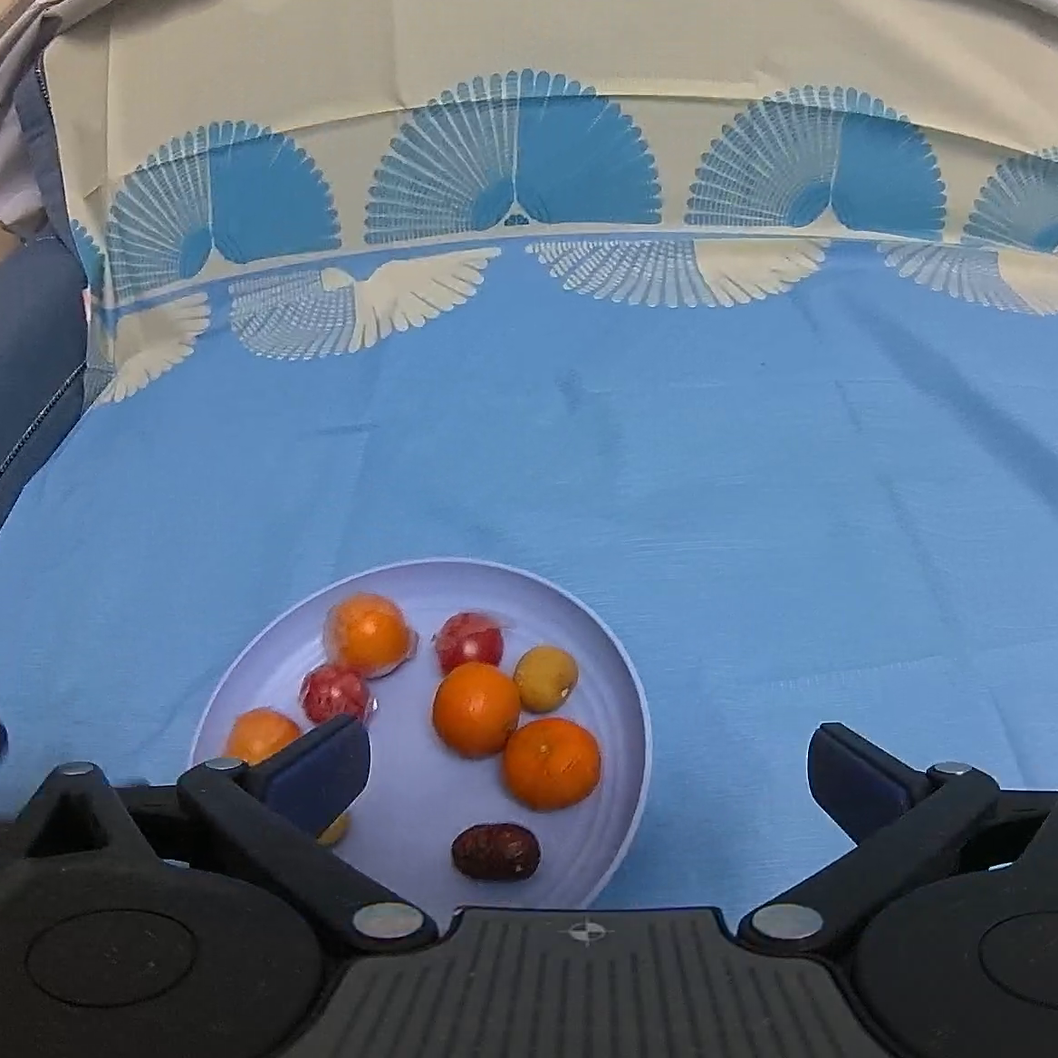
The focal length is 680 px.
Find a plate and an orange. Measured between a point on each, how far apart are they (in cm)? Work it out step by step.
Plate: pixel (426, 794), depth ≈ 25.8 cm
Orange: pixel (552, 757), depth ≈ 23.7 cm
Offset in the image plane ≈ 5.7 cm
Depth offset = 25.8 − 23.7 = 2.1 cm
Straight-line distance = √(offset in the image plane² + depth offset²) = √(5.7² + 2.1²) = 6.1 cm
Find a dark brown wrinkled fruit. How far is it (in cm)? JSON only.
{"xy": [486, 851], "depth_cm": 22.4}
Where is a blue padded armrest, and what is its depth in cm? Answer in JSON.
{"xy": [24, 344], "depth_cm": 43.3}
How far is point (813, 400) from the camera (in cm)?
40.7
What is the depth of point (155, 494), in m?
0.42
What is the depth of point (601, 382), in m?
0.44
